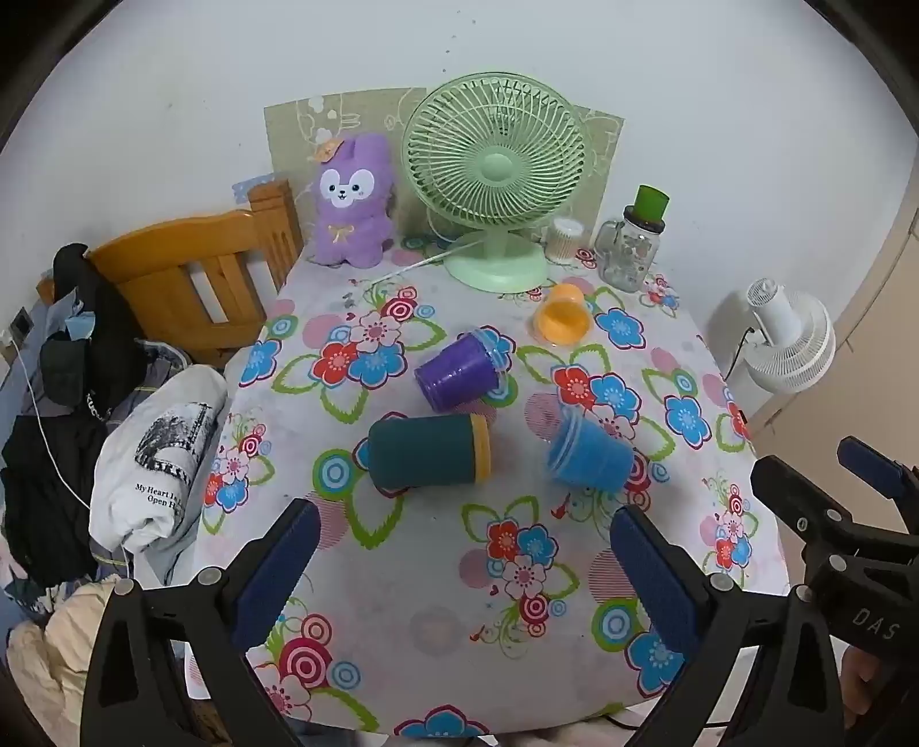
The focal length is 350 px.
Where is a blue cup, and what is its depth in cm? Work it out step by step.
Pixel: (588, 453)
Endpoints: (582, 487), (600, 424)
Size in pixels = √((600 − 582)² + (487 − 424)²) = 66 px
True size ≈ 6.1 cm
Distance from the camera = focal length × true size ÷ size in pixels = 350 × 6.1 ÷ 66 = 32.3 cm
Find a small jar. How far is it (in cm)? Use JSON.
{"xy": [566, 238], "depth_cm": 53.9}
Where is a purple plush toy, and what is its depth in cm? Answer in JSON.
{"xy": [352, 201], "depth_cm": 45.7}
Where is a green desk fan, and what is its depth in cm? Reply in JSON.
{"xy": [496, 178], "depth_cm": 33.5}
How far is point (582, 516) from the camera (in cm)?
33.0
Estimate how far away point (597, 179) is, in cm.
51.5
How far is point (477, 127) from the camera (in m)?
0.288
